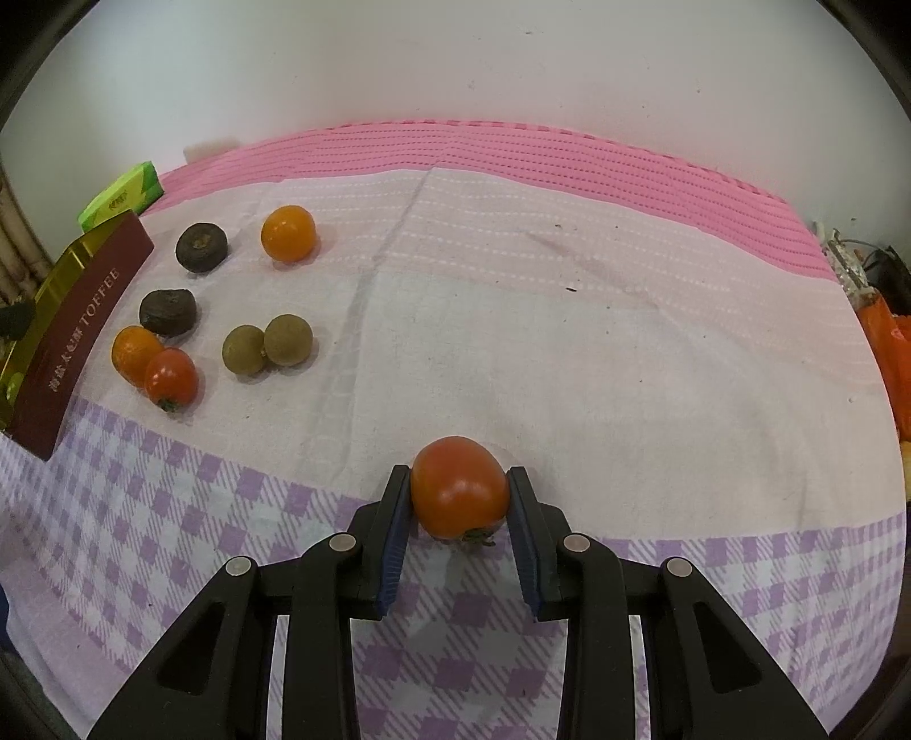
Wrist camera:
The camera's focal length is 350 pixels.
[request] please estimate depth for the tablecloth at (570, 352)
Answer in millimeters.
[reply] That's 156 mm.
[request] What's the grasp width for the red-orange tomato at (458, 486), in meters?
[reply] Best guess: 0.030 m.
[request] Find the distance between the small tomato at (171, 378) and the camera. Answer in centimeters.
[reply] It's roughly 12.6 cm from the lens.
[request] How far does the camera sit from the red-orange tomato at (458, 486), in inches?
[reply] 3.9 in or so.
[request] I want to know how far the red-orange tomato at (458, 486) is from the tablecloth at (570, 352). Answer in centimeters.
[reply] ~8.9 cm
